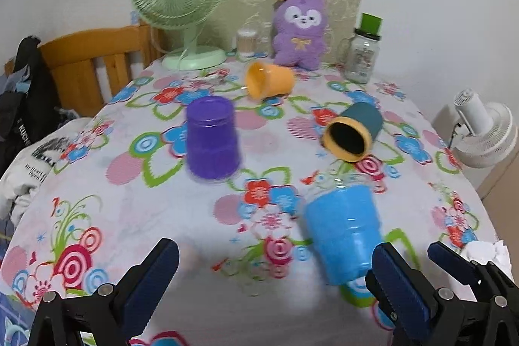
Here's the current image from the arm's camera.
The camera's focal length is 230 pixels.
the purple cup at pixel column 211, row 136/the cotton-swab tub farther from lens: The cotton-swab tub.
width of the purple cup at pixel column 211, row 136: 0.06 metres.
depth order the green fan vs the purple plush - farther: The purple plush.
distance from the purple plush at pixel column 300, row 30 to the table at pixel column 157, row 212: 0.52 metres.
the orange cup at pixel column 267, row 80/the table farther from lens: The orange cup.
